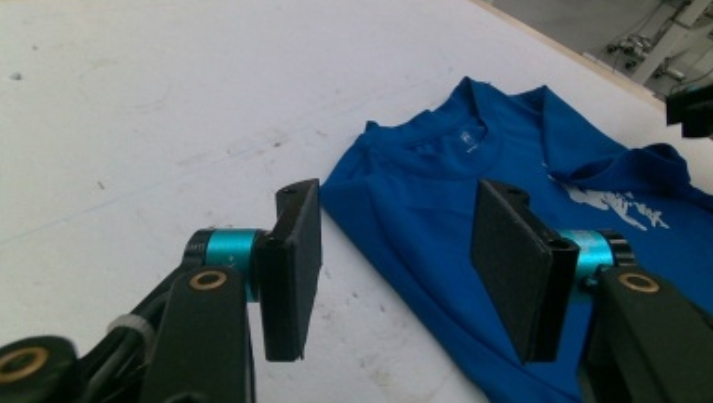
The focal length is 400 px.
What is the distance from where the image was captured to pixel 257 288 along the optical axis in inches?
3.19

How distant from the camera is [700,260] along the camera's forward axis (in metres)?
0.266

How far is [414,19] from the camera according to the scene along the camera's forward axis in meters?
0.483

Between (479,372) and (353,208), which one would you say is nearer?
(479,372)

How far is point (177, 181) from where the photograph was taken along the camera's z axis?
0.203m

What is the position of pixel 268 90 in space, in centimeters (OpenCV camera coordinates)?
(-6.2, -7.8, 28.5)

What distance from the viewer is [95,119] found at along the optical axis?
0.219 metres

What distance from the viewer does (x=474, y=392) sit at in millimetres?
164

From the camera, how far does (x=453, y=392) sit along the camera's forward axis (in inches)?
6.36

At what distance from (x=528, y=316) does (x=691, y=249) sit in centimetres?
27.6

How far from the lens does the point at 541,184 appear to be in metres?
0.283

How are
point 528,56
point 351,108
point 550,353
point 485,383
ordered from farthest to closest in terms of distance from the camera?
point 528,56 > point 351,108 > point 485,383 > point 550,353

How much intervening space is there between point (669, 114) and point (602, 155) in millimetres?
53

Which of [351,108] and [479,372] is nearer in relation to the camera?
[479,372]

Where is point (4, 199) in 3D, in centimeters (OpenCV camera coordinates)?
(-14.9, -0.1, 17.1)

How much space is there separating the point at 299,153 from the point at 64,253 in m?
0.128

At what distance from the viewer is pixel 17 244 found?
0.520 ft

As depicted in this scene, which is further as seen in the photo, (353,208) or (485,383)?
(353,208)

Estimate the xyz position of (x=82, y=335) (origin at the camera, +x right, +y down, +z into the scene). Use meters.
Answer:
(-0.097, 0.047, 0.141)

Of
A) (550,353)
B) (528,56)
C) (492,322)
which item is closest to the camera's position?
(550,353)

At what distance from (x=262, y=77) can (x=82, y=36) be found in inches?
4.74

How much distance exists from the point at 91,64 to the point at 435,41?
1.088ft

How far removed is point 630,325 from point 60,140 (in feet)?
0.797
